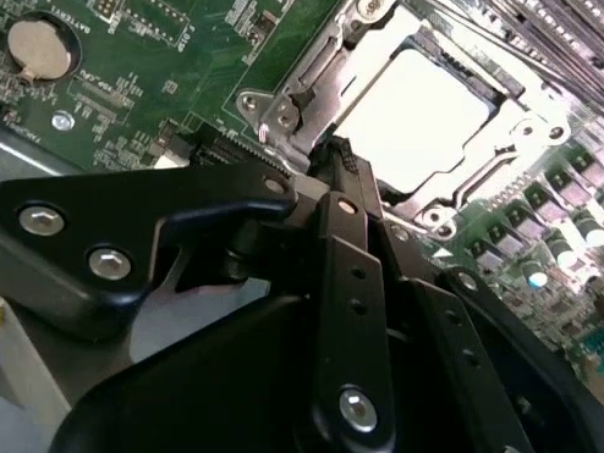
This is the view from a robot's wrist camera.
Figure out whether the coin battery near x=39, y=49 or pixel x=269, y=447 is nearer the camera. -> pixel x=269, y=447
